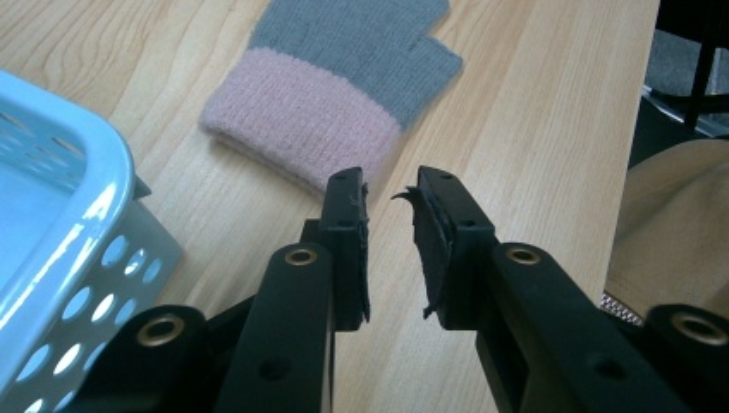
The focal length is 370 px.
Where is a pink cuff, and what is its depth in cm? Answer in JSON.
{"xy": [287, 110], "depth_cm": 16.4}
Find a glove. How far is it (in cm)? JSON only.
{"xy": [343, 71], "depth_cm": 18.1}
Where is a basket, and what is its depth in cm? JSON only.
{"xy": [90, 253], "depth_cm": 7.4}
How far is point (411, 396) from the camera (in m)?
0.148
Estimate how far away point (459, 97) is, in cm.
20.4
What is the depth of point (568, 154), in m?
0.202
